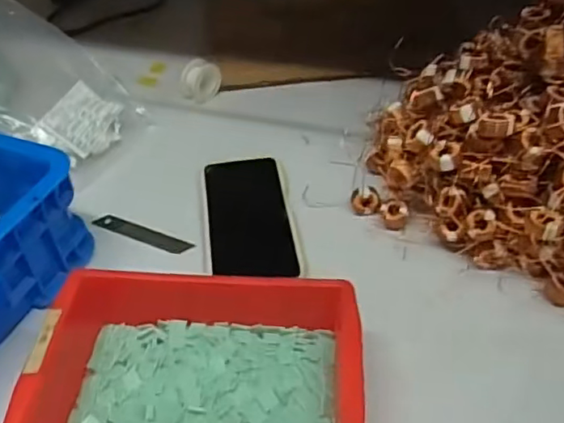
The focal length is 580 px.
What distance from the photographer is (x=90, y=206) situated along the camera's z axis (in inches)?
21.85

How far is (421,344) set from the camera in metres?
0.429

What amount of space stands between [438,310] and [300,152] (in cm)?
22.6

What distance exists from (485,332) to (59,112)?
44.0 centimetres

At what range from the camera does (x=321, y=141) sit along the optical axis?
23.82 inches

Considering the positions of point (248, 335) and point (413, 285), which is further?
point (413, 285)

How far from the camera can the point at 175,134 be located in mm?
622

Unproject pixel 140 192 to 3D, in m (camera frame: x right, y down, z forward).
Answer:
(-0.144, -0.019, 0.580)

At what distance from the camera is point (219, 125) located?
635 millimetres

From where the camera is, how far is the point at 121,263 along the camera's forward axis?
49.1cm

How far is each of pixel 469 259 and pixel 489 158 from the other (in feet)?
0.268

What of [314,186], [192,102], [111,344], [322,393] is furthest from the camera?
[192,102]

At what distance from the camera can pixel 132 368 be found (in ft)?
1.297

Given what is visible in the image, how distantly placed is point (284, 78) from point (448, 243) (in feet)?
0.975

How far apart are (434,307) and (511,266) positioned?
7.2cm

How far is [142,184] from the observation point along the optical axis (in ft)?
1.923

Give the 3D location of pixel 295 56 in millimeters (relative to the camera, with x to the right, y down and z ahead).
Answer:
(16, -184, 693)

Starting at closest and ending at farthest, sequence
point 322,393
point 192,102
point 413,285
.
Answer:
point 322,393 < point 413,285 < point 192,102

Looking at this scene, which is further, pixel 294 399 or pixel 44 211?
pixel 44 211

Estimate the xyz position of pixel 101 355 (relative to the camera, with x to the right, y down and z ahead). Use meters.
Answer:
(-0.131, 0.104, 0.409)

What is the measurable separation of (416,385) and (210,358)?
0.143 m

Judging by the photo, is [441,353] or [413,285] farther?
[413,285]

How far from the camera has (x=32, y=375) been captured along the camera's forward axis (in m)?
0.337
